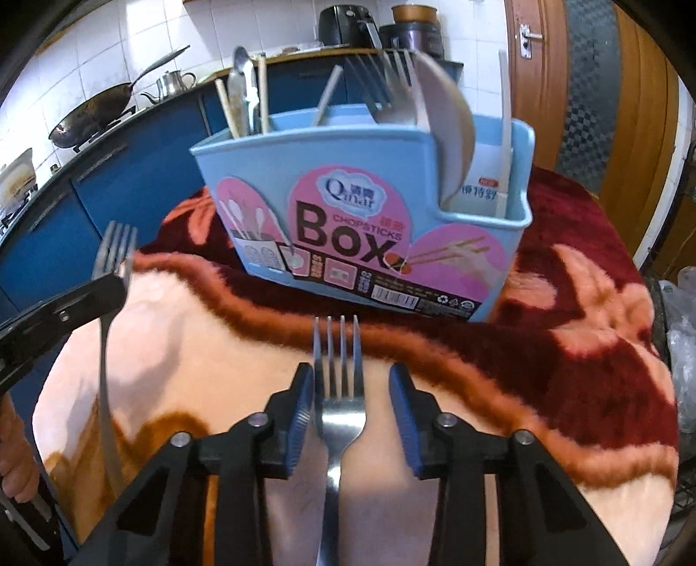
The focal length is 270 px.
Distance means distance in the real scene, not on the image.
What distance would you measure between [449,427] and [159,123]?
0.75 m

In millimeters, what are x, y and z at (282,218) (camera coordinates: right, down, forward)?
(-36, -45, 135)

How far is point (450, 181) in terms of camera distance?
0.09 m

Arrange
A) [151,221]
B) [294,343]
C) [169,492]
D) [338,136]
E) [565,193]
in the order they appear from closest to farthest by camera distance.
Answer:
[169,492] → [338,136] → [294,343] → [565,193] → [151,221]

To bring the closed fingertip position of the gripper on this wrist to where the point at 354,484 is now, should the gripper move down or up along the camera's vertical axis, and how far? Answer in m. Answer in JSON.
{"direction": "down", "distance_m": 0.043}

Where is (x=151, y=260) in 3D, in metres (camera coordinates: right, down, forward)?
(-0.219, -0.047, 0.235)

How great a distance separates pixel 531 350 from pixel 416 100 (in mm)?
153

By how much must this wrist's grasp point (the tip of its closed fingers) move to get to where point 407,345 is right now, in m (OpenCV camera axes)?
(0.030, -0.013, 0.010)

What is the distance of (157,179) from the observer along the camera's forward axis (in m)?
0.49

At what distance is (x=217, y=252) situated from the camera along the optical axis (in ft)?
0.79

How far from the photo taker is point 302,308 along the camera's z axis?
166mm

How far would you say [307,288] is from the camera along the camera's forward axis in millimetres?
176

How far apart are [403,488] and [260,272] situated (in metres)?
0.17

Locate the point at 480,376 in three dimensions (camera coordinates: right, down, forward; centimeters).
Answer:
(6.7, 3.8, 12.2)

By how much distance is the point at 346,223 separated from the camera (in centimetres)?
12.3

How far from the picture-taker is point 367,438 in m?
0.11

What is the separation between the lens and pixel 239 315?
166mm

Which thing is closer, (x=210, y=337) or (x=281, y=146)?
(x=281, y=146)

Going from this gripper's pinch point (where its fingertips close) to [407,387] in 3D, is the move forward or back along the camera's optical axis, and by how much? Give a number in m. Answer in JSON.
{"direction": "back", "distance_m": 0.031}

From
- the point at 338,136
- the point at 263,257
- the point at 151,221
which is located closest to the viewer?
the point at 338,136

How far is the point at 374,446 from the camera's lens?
4.25 inches

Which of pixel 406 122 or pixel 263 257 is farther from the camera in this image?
pixel 263 257

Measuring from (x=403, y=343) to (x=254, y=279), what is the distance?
120 mm

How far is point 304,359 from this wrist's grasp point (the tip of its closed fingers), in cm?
2.8

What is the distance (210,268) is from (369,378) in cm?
16.3

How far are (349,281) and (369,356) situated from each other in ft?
0.15

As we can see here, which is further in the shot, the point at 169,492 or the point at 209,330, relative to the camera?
the point at 209,330
